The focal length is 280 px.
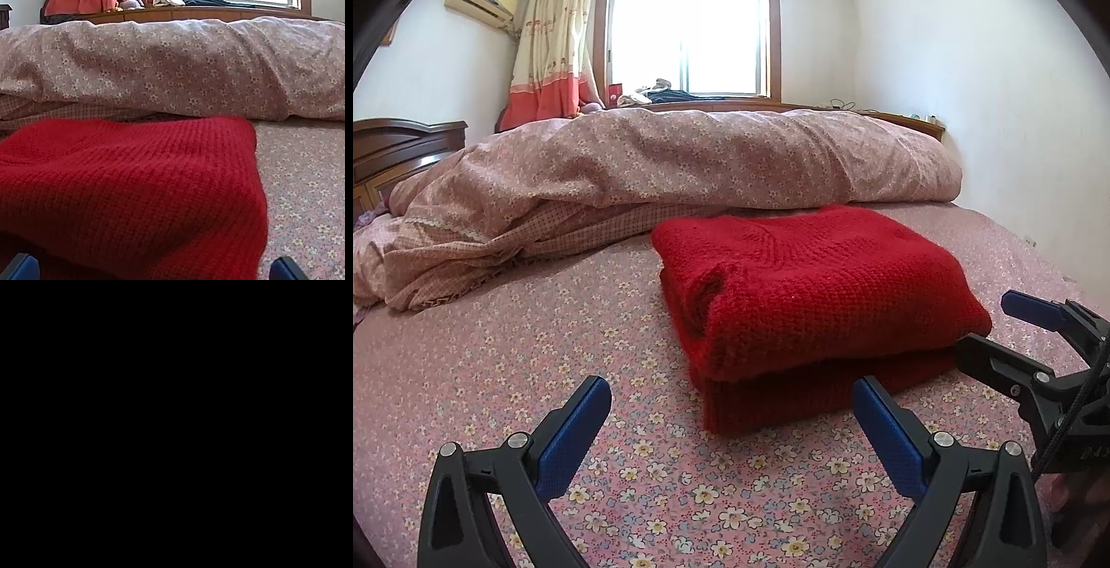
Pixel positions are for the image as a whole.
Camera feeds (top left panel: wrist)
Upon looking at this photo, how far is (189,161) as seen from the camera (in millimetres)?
164

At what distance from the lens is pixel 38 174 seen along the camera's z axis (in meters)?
0.148

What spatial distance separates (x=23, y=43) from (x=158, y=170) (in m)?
0.426

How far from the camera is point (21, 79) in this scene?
0.412 meters

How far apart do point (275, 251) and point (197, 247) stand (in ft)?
0.320

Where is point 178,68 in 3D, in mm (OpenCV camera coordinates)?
(10, -107, 406)

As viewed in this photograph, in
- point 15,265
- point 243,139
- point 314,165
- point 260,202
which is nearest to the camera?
point 15,265

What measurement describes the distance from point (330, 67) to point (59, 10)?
240.1 centimetres

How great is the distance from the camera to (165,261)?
0.415 ft

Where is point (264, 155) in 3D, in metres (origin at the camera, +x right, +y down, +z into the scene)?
(0.116, 0.017, 0.338)

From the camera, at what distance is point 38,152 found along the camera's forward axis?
0.682 feet

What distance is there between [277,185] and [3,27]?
219.6 centimetres

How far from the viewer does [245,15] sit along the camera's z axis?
6.387 ft

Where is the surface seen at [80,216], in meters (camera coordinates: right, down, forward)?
(-0.047, 0.039, 0.133)

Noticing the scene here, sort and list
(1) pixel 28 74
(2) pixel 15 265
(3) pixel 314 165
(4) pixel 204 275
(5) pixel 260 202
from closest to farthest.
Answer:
(2) pixel 15 265 < (4) pixel 204 275 < (5) pixel 260 202 < (3) pixel 314 165 < (1) pixel 28 74

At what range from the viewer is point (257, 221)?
0.474 feet

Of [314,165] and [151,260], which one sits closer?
[151,260]

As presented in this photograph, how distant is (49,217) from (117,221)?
0.126 ft

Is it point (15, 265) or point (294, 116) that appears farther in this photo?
point (294, 116)

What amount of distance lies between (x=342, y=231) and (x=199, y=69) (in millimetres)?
291

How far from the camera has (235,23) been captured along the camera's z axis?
1.480 feet

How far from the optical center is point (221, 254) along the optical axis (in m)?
0.126
